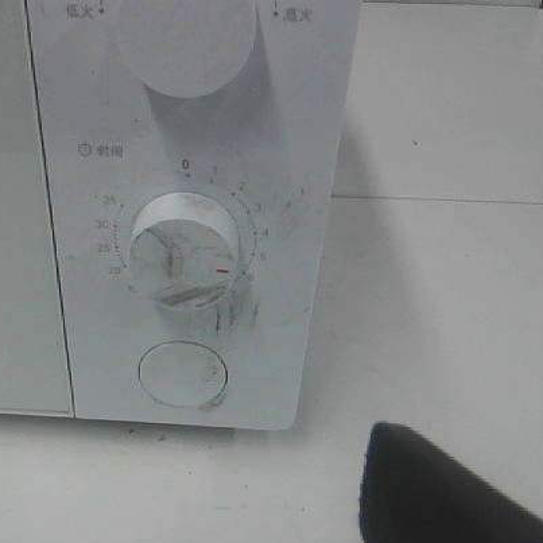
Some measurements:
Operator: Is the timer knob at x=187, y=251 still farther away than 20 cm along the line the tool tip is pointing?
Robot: no
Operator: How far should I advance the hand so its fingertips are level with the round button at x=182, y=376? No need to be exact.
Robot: 14 cm
